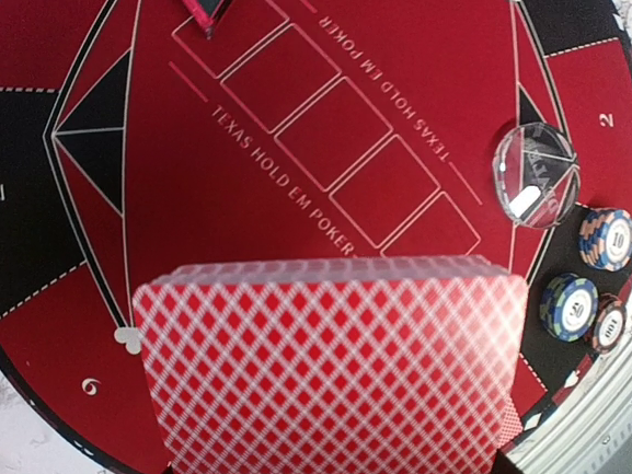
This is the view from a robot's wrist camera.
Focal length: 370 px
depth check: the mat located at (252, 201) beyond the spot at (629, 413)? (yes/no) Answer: No
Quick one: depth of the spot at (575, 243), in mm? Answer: About 193 mm
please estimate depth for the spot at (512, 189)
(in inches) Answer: About 7 in
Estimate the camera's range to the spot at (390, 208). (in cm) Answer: About 18 cm
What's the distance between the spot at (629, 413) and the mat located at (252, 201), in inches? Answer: About 15 in
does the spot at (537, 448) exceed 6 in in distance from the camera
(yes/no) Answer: Yes
